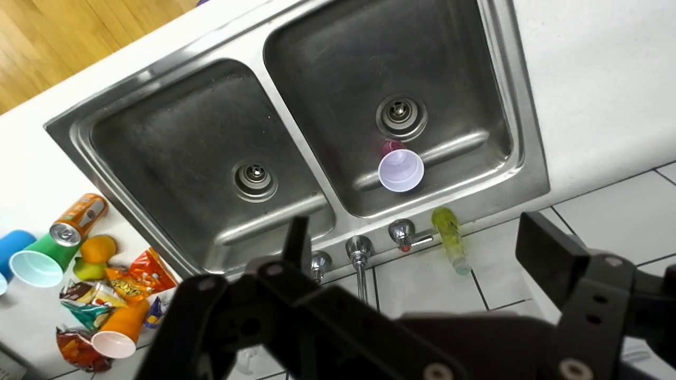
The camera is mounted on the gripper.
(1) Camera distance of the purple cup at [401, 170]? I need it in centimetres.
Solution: 80.0cm
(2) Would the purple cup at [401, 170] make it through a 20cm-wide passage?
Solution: yes
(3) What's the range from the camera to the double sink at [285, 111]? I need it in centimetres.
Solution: 68.7cm
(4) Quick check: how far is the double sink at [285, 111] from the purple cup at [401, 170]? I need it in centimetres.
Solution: 26.8cm
